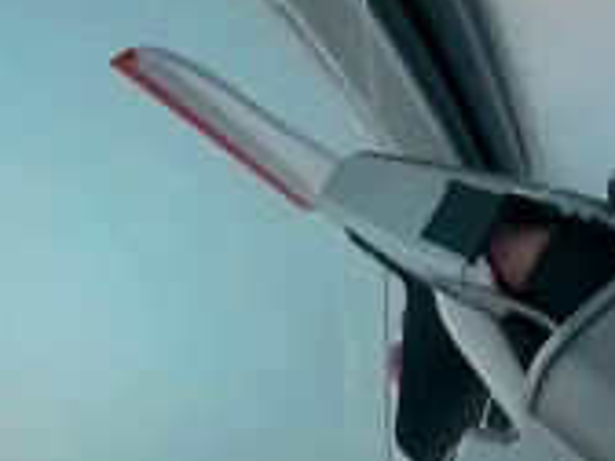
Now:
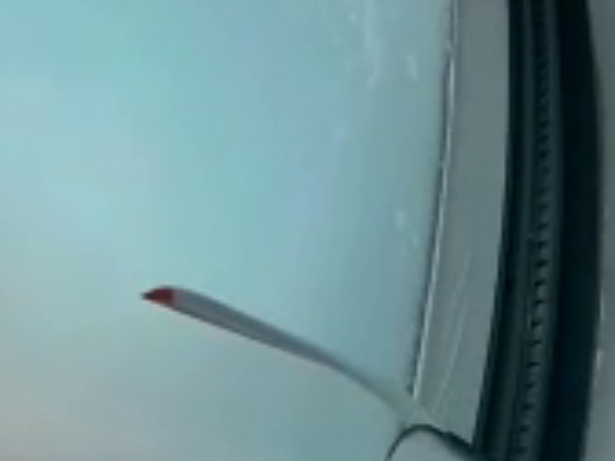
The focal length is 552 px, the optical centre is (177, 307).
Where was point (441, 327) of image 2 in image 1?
out of view
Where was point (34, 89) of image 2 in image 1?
out of view
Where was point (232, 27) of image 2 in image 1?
out of view
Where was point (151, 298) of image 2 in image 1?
out of view
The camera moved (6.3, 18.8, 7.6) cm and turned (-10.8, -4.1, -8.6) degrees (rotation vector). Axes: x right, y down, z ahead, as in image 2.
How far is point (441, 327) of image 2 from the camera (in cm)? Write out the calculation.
Same point in image 1: out of view, so can't triangulate
Depth: about 37.6 cm
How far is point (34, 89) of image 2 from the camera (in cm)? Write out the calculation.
Same point in image 1: out of view, so can't triangulate
Depth: about 15.5 cm
